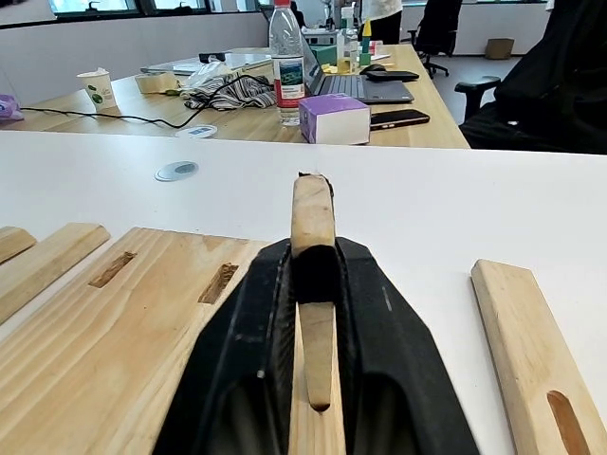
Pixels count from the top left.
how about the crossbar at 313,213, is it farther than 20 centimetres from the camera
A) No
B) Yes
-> A
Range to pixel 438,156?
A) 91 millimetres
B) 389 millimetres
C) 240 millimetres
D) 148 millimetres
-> B
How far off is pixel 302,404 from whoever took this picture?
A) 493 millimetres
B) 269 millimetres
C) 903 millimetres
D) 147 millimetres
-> D
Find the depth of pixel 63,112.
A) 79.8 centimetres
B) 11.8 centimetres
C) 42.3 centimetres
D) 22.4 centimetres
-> A
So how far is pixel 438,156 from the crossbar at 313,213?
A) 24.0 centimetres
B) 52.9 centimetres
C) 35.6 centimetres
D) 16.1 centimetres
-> C
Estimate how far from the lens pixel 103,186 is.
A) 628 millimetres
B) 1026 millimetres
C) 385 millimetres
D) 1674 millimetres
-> C
